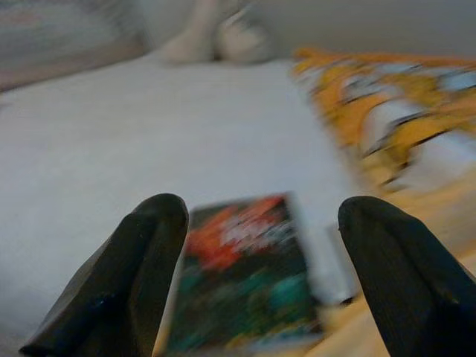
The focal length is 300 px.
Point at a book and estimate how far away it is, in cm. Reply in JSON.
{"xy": [245, 301], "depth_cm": 27.2}
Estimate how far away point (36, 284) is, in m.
0.35
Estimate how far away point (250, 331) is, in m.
0.25
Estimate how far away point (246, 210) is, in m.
0.39
